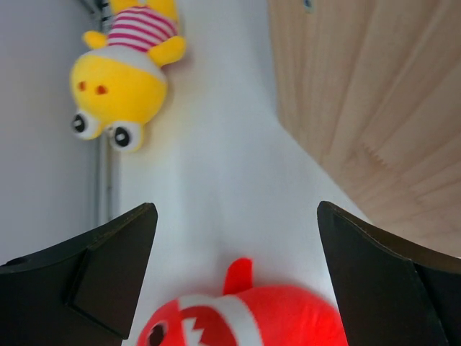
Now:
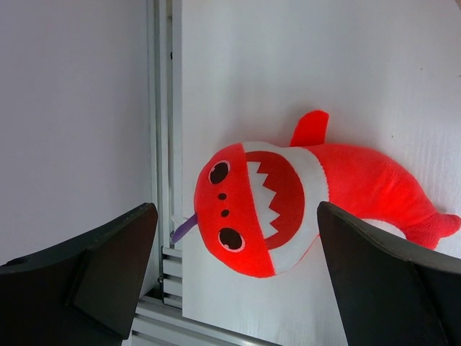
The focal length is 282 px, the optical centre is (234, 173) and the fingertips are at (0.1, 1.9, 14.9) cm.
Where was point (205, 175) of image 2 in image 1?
[143, 341]
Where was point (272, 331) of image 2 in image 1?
out of view
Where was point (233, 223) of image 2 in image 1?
out of view
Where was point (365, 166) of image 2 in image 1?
[289, 306]
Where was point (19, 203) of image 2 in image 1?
out of view
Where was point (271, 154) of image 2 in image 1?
[206, 307]
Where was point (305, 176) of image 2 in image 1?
[238, 325]
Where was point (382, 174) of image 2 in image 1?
[304, 310]
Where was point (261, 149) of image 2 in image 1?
[196, 303]
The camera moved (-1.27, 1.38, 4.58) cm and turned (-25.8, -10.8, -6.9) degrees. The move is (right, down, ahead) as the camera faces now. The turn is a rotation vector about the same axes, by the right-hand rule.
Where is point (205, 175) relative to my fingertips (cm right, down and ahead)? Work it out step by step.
In image 1: (143, 341)
Lens distortion: small, but the shift is too small to rely on once the turn is undone
Depth ≈ 24.6 cm
Right of the camera = (x - centre x) × depth / focal length = (205 - 234) × 24.6 / 282 = -2.5 cm
Down from the camera = (y - centre y) × depth / focal length = (175 - 173) × 24.6 / 282 = 0.2 cm
Offset = (right, down, depth) - fingertips = (-2.5, 0.2, 24.6) - (0.1, 1.9, 14.9) = (-2.6, -1.7, 9.7) cm
Between the fingers? no
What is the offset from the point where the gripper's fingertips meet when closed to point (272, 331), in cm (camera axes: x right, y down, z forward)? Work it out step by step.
In image 1: out of view, so can't triangulate
Depth ≈ 33.1 cm
Right of the camera ≈ 4.6 cm
Down from the camera ≈ 18.8 cm
Offset = (right, down, depth) - fingertips = (4.6, 18.8, 33.1) - (0.1, 1.9, 14.9) = (4.5, 16.9, 18.2) cm
Between the fingers? no
